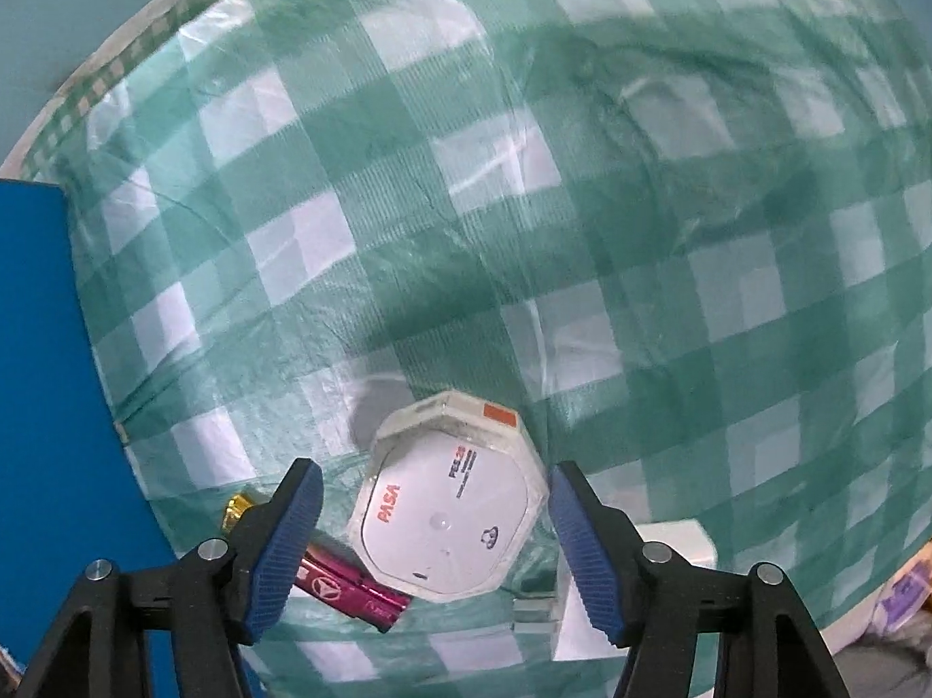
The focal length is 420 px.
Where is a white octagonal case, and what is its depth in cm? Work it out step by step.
Pixel: (451, 514)
Endpoints: (366, 473), (535, 524)
Size in the image = √((535 - 366)² + (524 - 473)²) = 177 px
True size ≈ 5.1 cm
Distance = focal length · true size / size in the image = 420 · 5.1 / 177 = 12.1 cm
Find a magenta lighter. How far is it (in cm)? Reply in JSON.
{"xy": [353, 592], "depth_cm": 13.9}
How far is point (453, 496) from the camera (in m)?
0.11
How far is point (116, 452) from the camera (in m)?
0.15
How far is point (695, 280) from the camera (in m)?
0.11
